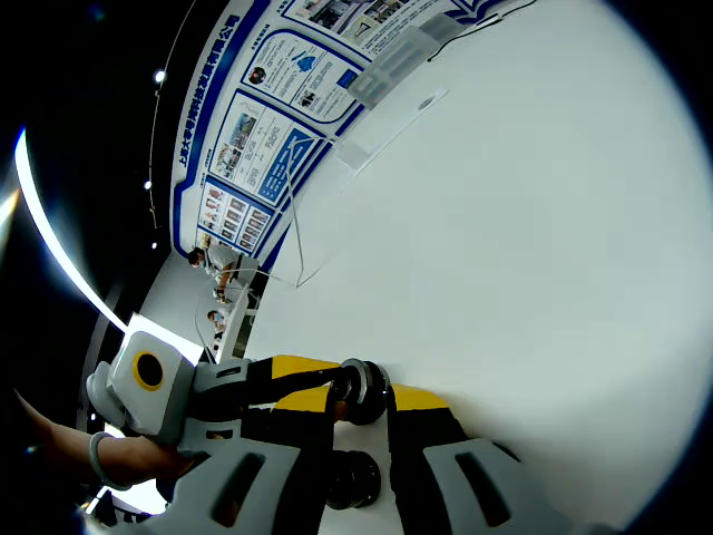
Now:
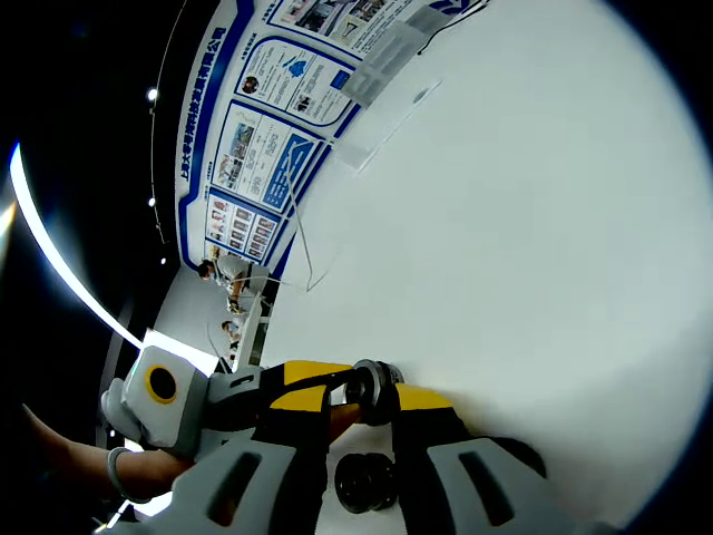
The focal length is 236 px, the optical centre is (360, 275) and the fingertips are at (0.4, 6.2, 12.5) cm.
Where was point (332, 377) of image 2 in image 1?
[320, 374]
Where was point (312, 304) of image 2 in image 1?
[301, 300]
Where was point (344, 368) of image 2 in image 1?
[332, 365]
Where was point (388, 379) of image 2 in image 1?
[377, 379]
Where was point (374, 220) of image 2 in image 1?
[369, 221]
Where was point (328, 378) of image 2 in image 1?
[316, 375]
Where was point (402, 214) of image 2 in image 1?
[397, 218]
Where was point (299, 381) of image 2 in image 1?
[287, 376]
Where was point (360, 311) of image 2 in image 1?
[349, 310]
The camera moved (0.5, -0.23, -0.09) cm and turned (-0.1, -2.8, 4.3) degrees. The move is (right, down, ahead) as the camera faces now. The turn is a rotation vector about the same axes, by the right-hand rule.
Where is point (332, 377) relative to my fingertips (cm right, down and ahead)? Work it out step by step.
Same point in image 1: (320, 374)
Lens distortion: small
With the camera's turn undone = (320, 374) rotated by (0.1, 2.8, -4.3) degrees = (339, 375)
Shift in x = 339 - 332 = 7 px, too small to triangulate
Depth by eye ≈ 13.7 cm
Right of the camera ≈ -1.8 cm
Down from the camera ≈ 6.3 cm
Offset = (right, down, depth) - fingertips = (-1.8, 6.3, 13.7) - (0.4, 6.2, 12.5) = (-2.2, 0.1, 1.2) cm
Would closing now pinch that exact spot? maybe
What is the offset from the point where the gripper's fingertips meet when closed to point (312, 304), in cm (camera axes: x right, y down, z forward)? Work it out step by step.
Same point in image 1: (301, 300)
Lens distortion: small
With the camera's turn undone = (301, 300) rotated by (0.1, 2.8, -4.3) degrees = (315, 303)
Shift in x = 315 - 312 = 3 px, too small to triangulate
Depth by eye ≈ 35.7 cm
Right of the camera ≈ -7.4 cm
Down from the camera ≈ 4.5 cm
Offset = (right, down, depth) - fingertips = (-7.4, 4.5, 35.7) - (0.4, 6.2, 12.5) = (-7.8, -1.7, 23.2) cm
Would closing now pinch that exact spot? no
